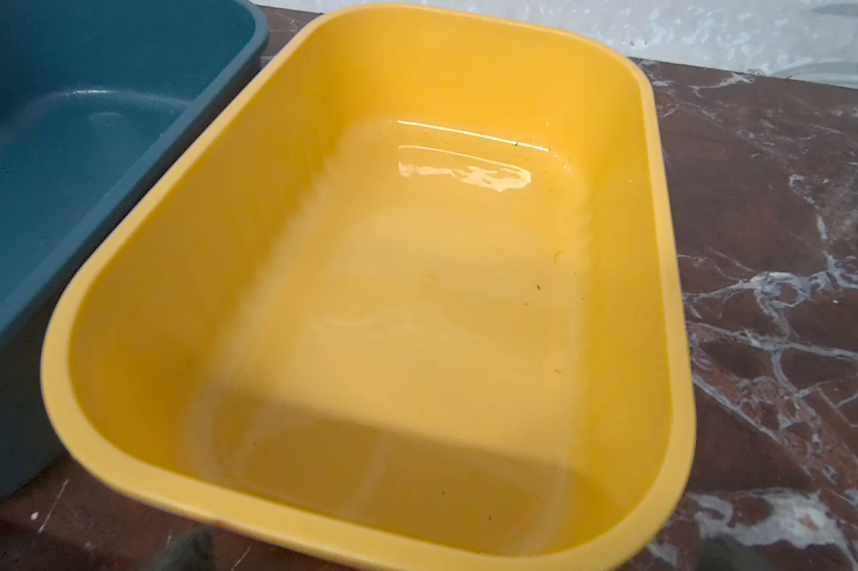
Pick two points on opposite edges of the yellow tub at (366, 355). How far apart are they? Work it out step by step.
Actual span ≈ 16.2 cm
Edge pixels: (129, 214), (687, 357)
Apparent span = √((687 - 129)² + (357 - 214)²) = 576 px
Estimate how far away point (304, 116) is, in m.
0.234
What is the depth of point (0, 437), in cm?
13.5
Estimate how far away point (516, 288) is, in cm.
22.6
